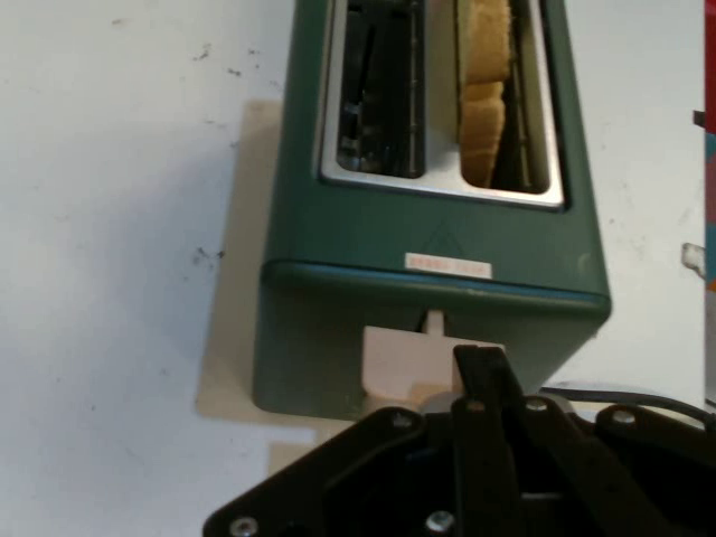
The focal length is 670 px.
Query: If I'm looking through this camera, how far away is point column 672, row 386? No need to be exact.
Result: Approx. 40 cm.
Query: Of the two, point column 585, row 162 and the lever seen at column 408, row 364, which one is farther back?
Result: Point column 585, row 162.
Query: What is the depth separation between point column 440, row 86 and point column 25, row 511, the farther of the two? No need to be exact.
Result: Approx. 4 cm.
